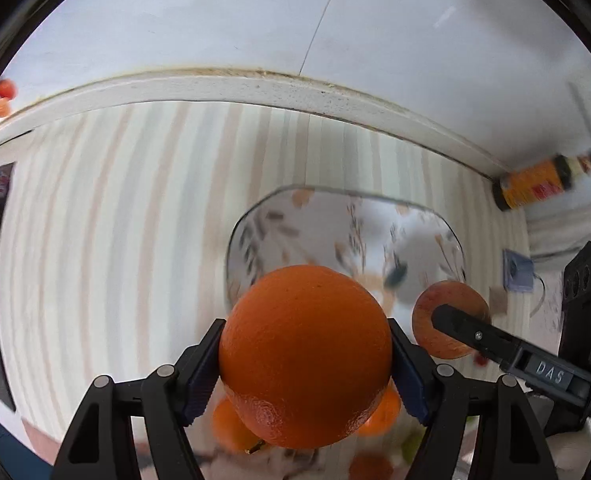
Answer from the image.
1. Find the depth of pixel (499, 185). Roughly is fine.
The distance from the camera to pixel (499, 185) comes out to 13 inches.
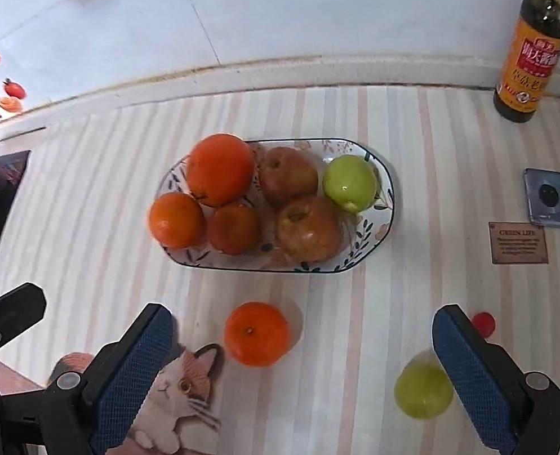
2. Find the depth of pixel (354, 410). Roughly is fine.
The distance from the camera to pixel (354, 410) comes out to 12 inches.
